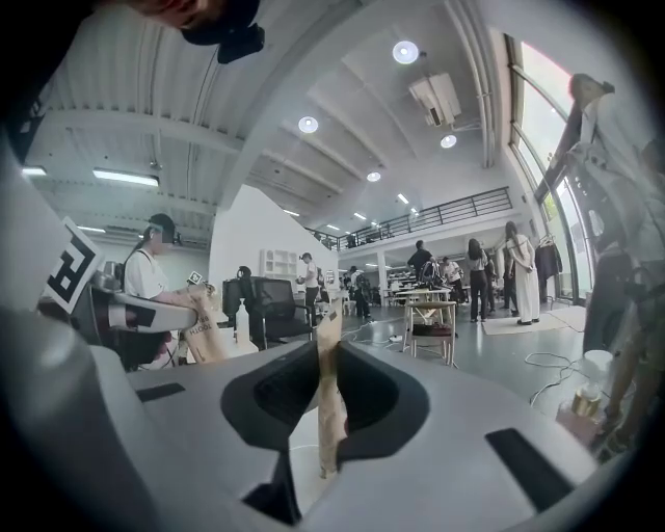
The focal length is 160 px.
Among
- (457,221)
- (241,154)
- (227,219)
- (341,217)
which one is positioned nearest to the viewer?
(241,154)

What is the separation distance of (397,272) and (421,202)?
2.881m

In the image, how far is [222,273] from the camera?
8.523ft

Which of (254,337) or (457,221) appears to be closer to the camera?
(254,337)

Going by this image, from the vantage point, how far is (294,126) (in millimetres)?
4186

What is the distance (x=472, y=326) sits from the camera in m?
2.083

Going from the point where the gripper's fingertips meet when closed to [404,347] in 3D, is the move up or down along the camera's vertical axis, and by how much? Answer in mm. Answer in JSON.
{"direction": "down", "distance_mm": 1003}

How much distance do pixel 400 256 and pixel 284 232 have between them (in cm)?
467.4

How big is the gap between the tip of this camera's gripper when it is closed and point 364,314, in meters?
4.419

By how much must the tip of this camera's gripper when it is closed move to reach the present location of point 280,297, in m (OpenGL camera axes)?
(-0.662, -0.385, -1.823)

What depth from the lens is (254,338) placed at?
1979 mm

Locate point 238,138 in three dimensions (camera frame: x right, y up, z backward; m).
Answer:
(-1.148, 1.531, -1.447)

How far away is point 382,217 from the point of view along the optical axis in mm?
6476

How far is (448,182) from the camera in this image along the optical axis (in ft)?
14.598

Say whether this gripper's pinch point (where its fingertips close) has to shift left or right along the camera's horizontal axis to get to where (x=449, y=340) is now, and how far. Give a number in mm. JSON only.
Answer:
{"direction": "right", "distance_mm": 959}

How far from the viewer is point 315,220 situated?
910.7 cm

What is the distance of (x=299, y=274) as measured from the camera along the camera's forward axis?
4.389m

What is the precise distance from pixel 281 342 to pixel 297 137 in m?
6.235

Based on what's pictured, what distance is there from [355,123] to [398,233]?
14.352 feet

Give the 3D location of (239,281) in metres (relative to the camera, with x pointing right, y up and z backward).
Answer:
(-1.242, -0.235, -1.918)

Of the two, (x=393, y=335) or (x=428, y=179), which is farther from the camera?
(x=428, y=179)

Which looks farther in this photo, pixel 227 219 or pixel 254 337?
pixel 227 219

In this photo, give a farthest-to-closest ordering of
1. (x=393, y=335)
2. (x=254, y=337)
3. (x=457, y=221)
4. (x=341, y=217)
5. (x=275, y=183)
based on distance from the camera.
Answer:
(x=341, y=217), (x=275, y=183), (x=457, y=221), (x=393, y=335), (x=254, y=337)

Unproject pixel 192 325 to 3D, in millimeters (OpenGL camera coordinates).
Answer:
(-174, -78, -150)

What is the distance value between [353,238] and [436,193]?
4.077 metres

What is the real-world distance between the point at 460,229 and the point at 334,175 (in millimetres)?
5652

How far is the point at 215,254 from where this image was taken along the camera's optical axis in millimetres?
2536
